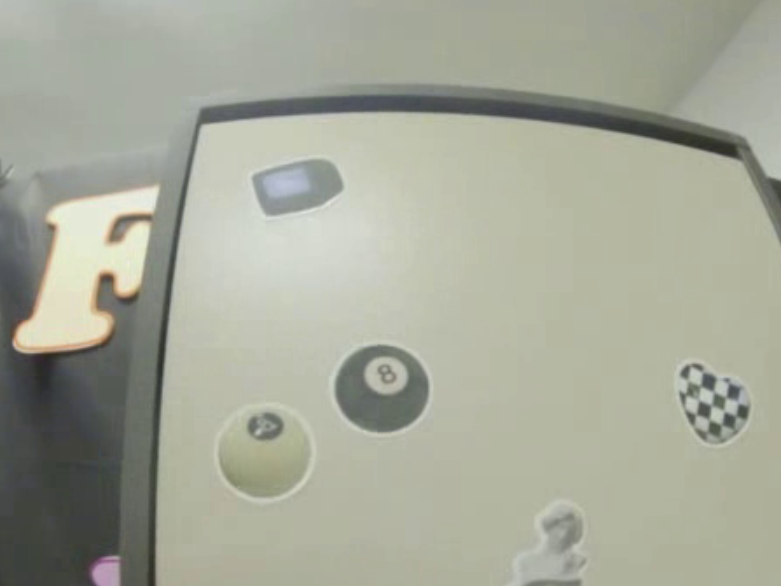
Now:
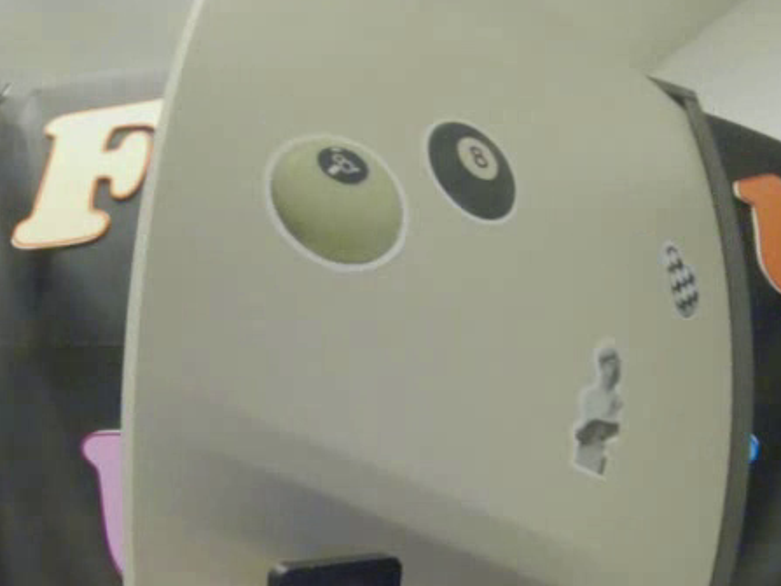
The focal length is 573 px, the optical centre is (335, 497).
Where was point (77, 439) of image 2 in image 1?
[85, 564]
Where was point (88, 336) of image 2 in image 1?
[92, 454]
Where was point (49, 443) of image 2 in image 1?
[56, 564]
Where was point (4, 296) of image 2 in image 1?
[7, 404]
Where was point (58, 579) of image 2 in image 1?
out of view
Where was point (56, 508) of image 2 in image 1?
out of view
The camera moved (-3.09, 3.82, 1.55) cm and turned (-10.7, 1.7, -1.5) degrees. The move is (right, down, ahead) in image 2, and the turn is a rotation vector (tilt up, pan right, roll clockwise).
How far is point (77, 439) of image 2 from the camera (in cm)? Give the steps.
Same point in image 1: (85, 564)
Lens distortion: too large to triangulate
Depth ≈ 65.1 cm
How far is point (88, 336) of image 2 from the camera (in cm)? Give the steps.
Same point in image 1: (92, 454)
Lens distortion: too large to triangulate
Depth ≈ 63.4 cm
